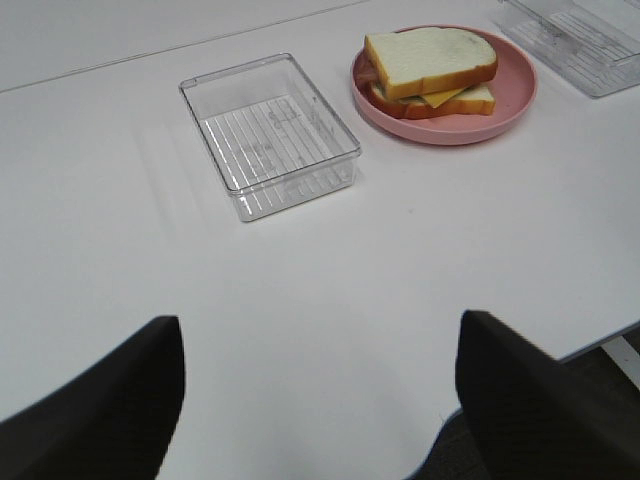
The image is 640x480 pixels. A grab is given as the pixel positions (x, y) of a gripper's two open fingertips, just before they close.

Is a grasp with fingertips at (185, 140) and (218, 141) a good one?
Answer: Yes

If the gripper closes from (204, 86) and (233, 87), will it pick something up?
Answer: No

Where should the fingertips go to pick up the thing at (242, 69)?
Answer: [[309, 136], [350, 125]]

